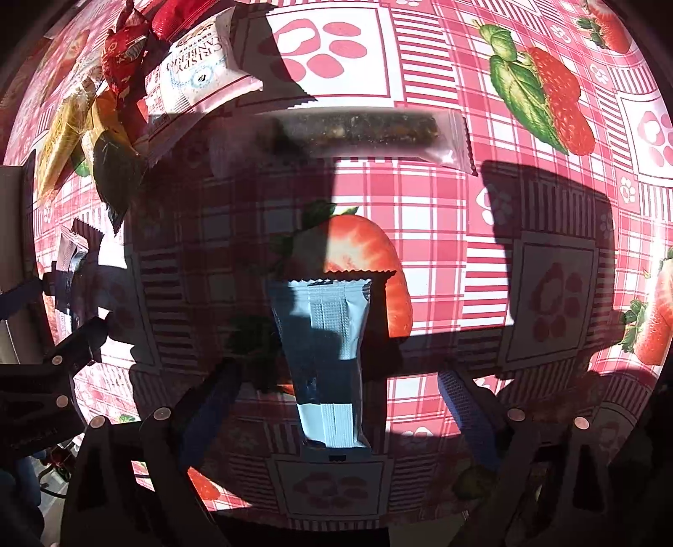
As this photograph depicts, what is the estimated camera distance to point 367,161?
0.08 metres

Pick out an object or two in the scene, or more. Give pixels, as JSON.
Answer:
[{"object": "white cranberry packet", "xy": [197, 71]}, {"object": "light blue packet", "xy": [328, 349]}, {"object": "clear-wrapped dark bar", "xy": [358, 130]}]

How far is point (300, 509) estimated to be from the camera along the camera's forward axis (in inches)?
5.52

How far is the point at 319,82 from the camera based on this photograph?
0.08 metres

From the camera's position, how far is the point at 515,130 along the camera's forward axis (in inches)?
3.06

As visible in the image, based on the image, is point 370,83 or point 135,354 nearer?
point 370,83

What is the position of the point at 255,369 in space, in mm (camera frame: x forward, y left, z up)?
(110, 38, -37)

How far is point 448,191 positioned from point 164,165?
0.392ft

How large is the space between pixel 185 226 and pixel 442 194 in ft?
0.34

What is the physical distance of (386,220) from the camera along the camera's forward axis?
8.8 centimetres

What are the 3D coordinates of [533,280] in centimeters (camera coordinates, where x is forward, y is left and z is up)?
(9.1, -8.4, 0.3)

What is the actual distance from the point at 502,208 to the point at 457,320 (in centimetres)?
4.8

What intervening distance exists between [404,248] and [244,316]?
0.07 m

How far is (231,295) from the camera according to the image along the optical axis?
0.10 m

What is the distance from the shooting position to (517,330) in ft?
0.32

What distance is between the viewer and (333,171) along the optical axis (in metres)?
0.08

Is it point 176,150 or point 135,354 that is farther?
point 135,354
